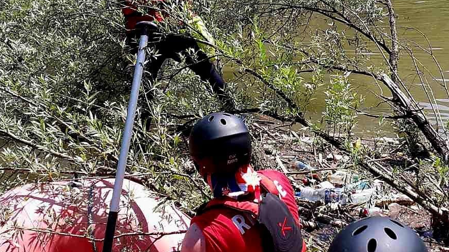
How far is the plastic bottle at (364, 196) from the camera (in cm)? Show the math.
Edges: (349, 201), (376, 192)
Actual span ≈ 26.4 cm
Span in the image = √((376 − 349)² + (201 − 192)²) = 28 px
Focal length ≈ 570 px
Distance from the camera = focal length × actual span / span in the image = 570 × 26.4 / 28 = 537.4 cm
